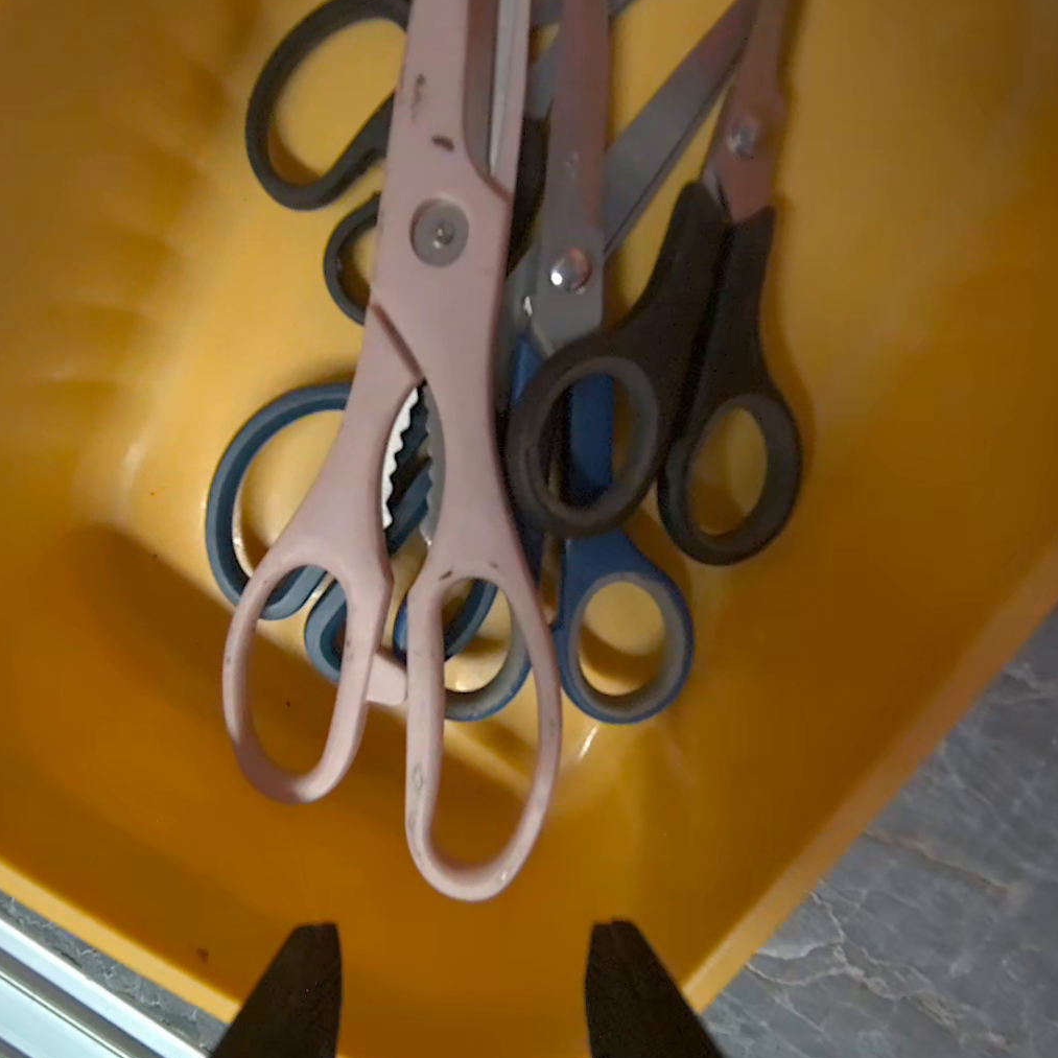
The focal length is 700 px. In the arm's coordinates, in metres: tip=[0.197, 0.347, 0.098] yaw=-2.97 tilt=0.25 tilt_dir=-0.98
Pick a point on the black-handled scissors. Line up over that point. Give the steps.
Black-handled scissors: at (378, 2)
Where the gripper would land: (494, 706)
Gap right in the image ≈ -0.024 m
Gap up in the image ≈ 0.141 m
Image right, in the arm's axes = (cos(yaw), sin(yaw)) = (cos(-2.97), sin(-2.97)) = (-0.985, -0.171)
Image up, in the arm's axes = (-sin(yaw), cos(yaw)) = (0.171, -0.985)
Move = gap right × image right + gap up × image up = -0.024 × (-0.985, -0.171) + 0.141 × (0.171, -0.985) = (0.048, -0.135) m
Target = tip + move = (0.197, 0.347) + (0.048, -0.135) = (0.245, 0.212) m
Distance to move = √(0.048² + (-0.135)²) = 0.143 m
Lined up already (within 0.02 m)? 0.143 ≥ 0.02, so no
